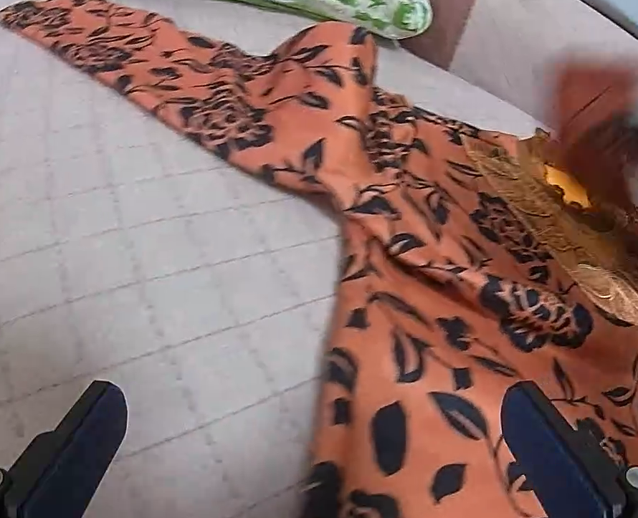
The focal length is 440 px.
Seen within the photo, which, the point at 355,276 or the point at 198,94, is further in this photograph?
the point at 198,94

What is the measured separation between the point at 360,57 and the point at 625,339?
11.00 inches

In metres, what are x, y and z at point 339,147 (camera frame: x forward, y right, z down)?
(0.271, 0.013, -0.070)

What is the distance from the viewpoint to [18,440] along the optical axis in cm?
12.6

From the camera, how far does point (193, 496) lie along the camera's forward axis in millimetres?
139

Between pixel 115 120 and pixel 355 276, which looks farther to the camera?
pixel 115 120

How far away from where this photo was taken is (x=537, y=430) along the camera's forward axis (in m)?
0.090

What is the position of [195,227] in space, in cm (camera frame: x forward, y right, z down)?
(22.7, -6.5, -1.7)

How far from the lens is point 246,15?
478 millimetres

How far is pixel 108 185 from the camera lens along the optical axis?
0.227 meters

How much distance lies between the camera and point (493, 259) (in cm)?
28.9

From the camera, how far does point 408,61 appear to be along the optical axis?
55.1 centimetres

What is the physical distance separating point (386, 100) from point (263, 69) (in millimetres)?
111

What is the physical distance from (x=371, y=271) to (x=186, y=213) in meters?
0.105

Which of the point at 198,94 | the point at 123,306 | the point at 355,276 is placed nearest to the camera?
the point at 123,306

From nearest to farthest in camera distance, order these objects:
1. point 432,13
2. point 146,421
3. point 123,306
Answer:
point 146,421
point 123,306
point 432,13

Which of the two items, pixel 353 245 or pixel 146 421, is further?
pixel 353 245

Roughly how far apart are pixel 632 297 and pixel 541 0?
1.668 feet

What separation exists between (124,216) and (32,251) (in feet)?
0.175

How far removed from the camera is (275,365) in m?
0.187

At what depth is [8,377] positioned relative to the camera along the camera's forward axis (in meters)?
0.140

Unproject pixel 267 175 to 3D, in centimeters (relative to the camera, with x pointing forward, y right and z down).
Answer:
(26.1, -3.1, -5.0)

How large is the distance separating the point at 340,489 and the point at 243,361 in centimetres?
6.8
